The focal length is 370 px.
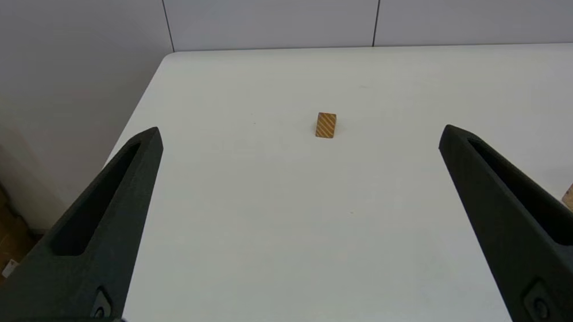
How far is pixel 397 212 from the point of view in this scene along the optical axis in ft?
1.375

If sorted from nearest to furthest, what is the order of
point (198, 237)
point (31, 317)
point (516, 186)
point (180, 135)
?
1. point (31, 317)
2. point (516, 186)
3. point (198, 237)
4. point (180, 135)

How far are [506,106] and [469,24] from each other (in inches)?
9.08

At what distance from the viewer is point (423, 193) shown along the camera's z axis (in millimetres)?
440

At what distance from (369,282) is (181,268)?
18.4cm

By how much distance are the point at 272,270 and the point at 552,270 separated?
0.310 m

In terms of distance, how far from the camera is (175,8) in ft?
2.249

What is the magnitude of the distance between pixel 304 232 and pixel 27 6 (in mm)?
692

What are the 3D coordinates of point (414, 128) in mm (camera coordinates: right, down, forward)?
(182, -46, 532)

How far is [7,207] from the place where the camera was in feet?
3.628

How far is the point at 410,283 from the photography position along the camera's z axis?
354 millimetres

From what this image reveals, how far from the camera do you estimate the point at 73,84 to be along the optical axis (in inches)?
31.51

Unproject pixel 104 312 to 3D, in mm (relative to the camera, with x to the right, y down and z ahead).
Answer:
(-37, 31, 75)

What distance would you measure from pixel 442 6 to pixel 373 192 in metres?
0.454

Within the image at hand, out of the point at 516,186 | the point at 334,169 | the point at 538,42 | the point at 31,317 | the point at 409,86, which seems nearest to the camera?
the point at 31,317

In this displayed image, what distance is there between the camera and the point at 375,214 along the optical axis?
0.416m

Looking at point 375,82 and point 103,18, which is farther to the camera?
point 103,18

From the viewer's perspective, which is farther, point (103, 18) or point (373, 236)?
point (103, 18)

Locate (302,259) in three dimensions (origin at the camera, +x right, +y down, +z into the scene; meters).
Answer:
(0.016, 0.099, 0.373)

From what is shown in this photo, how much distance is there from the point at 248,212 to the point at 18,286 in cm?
35.6

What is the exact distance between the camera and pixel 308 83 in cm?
63.0

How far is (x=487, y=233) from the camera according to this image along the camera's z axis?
0.324ft
